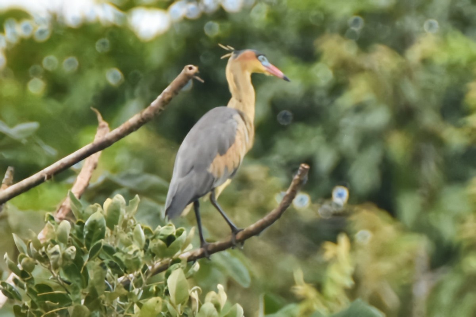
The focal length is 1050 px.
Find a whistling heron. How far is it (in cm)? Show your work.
Pixel: (218, 140)
Edges: (176, 216), (258, 52)
Apparent size = sqrt((258 - 176)^2 + (216 - 52)^2) = 183 px
Physical size ≈ 46.0 cm
Depth = focal length * physical size / apparent size = 1050 * 46.0 / 183 = 263.9 cm
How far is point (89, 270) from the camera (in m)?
1.911
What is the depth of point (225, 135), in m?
2.645
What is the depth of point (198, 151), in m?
2.616
